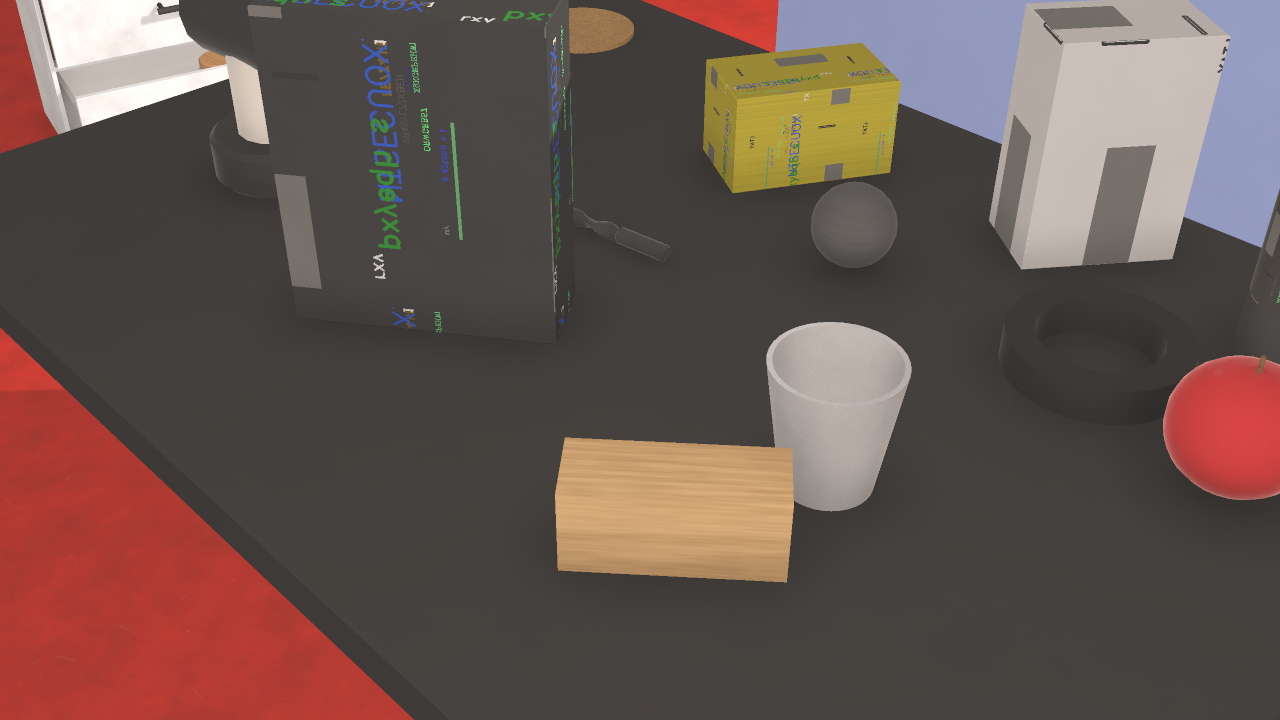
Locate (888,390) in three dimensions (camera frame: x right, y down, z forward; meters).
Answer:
(0.131, 0.016, 0.753)

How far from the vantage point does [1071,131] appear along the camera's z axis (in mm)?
896

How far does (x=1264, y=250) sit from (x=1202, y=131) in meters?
0.11

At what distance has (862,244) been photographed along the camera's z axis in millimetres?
921

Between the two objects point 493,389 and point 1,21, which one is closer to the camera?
point 493,389

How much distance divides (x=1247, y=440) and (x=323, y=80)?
52.9cm

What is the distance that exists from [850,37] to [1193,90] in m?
0.76

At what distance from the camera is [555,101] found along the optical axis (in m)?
0.80

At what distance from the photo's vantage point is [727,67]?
1036 mm

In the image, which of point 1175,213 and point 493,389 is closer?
point 493,389

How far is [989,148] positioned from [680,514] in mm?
531

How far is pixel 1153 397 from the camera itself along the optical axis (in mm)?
810

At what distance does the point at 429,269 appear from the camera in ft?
2.83

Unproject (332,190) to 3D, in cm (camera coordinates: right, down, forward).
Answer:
(-18.1, -10.0, 84.1)

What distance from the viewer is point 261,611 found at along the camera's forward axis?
161.2 cm

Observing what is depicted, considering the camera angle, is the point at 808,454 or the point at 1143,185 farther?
the point at 1143,185

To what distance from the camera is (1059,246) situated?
0.95 m
